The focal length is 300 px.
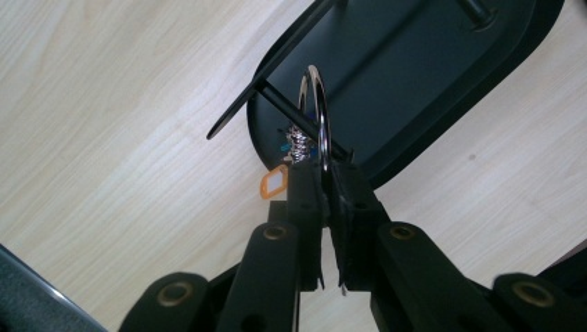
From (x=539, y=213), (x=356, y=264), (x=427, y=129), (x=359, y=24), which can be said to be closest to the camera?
(x=356, y=264)

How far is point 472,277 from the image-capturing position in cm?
31.7

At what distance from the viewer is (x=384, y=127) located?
0.284 meters

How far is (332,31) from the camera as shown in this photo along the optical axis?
0.868ft

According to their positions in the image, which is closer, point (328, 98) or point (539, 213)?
point (328, 98)

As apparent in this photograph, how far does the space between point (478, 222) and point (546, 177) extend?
3.08 inches

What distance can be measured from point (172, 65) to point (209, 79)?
0.035 meters

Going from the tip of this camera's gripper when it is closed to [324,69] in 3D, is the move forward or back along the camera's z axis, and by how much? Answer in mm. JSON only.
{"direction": "forward", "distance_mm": 158}

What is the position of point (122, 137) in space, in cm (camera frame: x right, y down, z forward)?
(-16.2, -2.7, 28.2)

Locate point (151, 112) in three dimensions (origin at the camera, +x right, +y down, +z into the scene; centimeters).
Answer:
(-13.2, -5.0, 27.8)

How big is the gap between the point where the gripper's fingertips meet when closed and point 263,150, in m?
0.177

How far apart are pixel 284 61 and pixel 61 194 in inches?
9.91

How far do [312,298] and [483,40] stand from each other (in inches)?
11.84

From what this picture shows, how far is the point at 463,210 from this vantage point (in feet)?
0.994

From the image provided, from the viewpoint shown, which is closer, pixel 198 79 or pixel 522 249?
pixel 198 79

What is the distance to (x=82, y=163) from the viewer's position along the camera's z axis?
0.940ft

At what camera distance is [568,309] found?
51 mm

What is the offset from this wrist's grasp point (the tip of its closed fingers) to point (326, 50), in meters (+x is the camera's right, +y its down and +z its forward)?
(0.019, -0.111, 0.154)

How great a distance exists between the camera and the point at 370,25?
264 millimetres

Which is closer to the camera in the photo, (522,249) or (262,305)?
(262,305)

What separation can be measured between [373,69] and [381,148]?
0.242 feet

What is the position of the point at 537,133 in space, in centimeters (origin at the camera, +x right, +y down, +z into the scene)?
(23.6, -3.2, 28.8)

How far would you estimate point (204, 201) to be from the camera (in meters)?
0.297

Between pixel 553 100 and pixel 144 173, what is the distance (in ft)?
1.299

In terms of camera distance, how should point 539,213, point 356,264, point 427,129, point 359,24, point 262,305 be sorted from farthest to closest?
point 539,213
point 427,129
point 359,24
point 356,264
point 262,305

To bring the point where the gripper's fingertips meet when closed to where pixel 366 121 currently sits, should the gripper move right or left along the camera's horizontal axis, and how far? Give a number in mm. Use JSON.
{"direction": "right", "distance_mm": 58}

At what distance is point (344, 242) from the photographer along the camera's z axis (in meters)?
0.083
